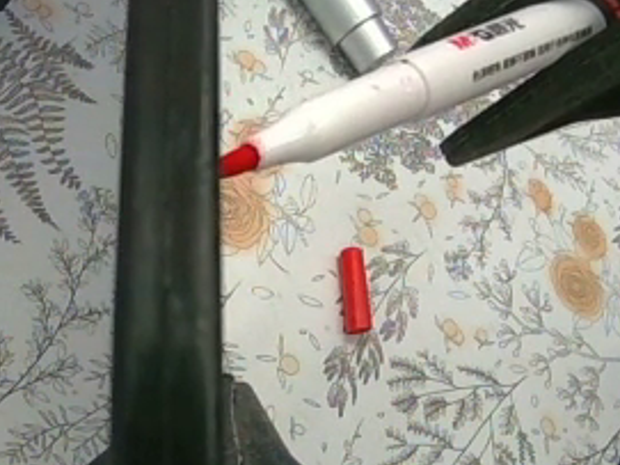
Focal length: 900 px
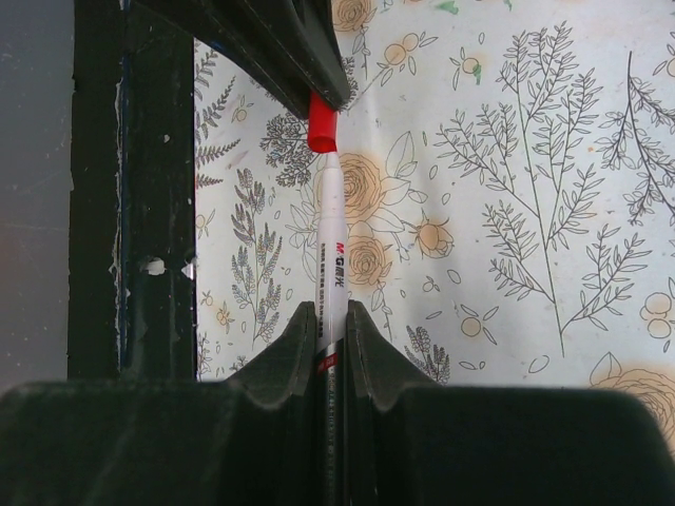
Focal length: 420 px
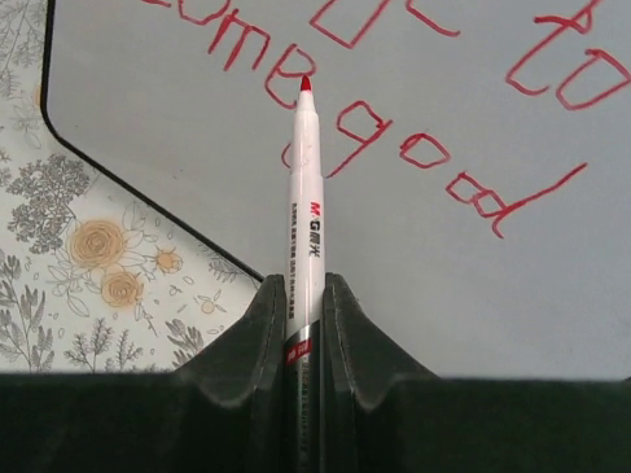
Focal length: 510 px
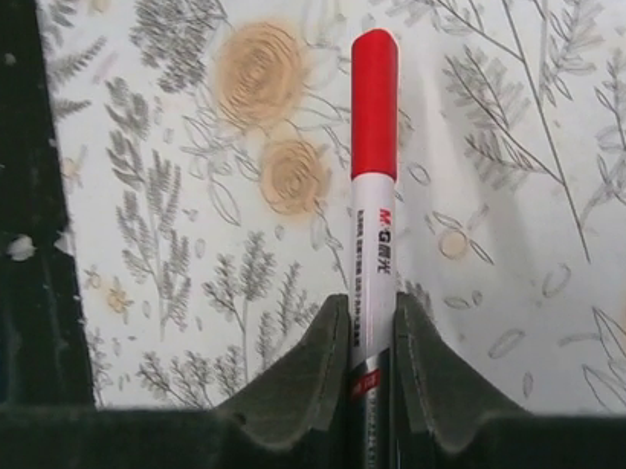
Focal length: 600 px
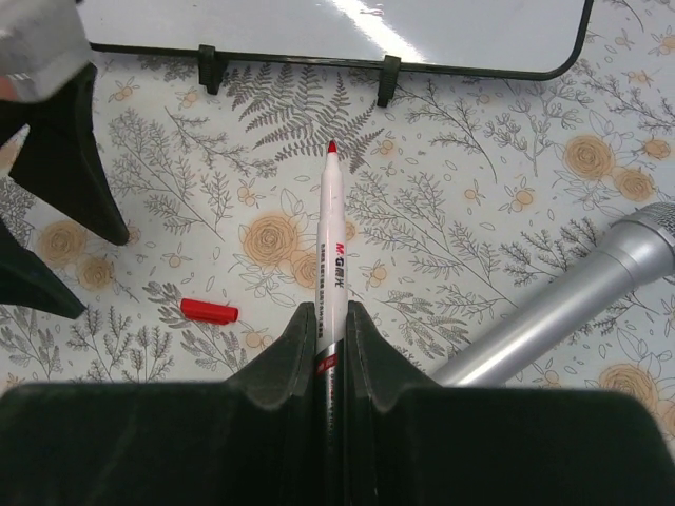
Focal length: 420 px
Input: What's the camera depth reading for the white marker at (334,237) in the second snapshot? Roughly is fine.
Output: roughly 14 centimeters
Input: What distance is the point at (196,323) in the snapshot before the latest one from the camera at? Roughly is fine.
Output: roughly 24 centimeters
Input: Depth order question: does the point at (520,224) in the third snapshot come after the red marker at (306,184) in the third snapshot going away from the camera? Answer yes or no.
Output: yes
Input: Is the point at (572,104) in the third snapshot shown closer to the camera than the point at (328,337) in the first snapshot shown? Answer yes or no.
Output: yes
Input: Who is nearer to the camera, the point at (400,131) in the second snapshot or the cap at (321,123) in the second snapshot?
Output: the cap at (321,123) in the second snapshot
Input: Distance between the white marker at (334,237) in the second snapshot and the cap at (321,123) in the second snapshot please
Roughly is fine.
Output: roughly 5 centimeters
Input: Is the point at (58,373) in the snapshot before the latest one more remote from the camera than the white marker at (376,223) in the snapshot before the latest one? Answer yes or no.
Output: yes
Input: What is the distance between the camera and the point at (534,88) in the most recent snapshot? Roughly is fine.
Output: roughly 35 centimeters
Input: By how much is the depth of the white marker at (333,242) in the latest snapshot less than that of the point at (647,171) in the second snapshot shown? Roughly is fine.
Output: 4 centimeters
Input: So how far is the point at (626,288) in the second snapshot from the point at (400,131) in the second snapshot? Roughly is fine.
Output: roughly 13 centimeters
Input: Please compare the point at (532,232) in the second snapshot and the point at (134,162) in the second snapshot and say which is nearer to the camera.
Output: the point at (532,232) in the second snapshot
